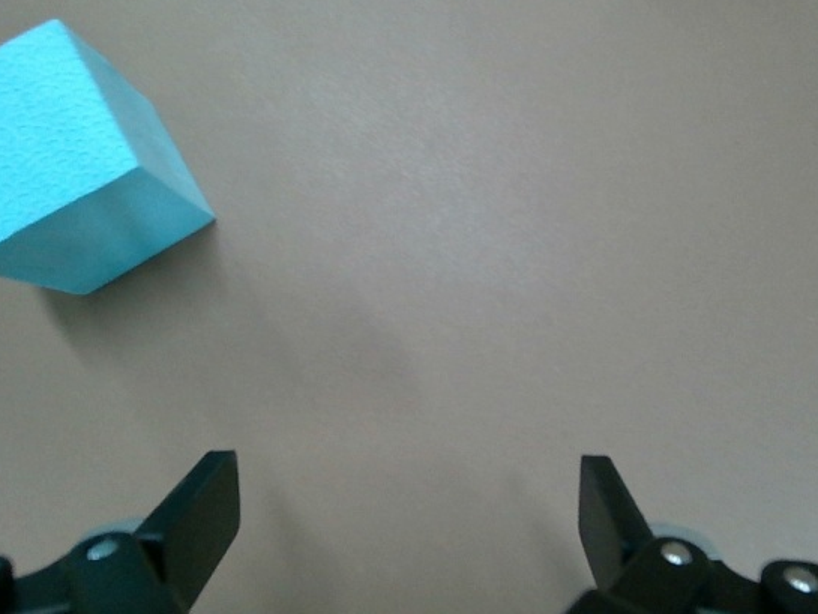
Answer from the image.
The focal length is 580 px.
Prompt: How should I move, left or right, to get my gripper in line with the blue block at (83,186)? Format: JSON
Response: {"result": "left"}

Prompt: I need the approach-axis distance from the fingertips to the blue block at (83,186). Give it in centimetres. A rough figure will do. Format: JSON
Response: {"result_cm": 2}

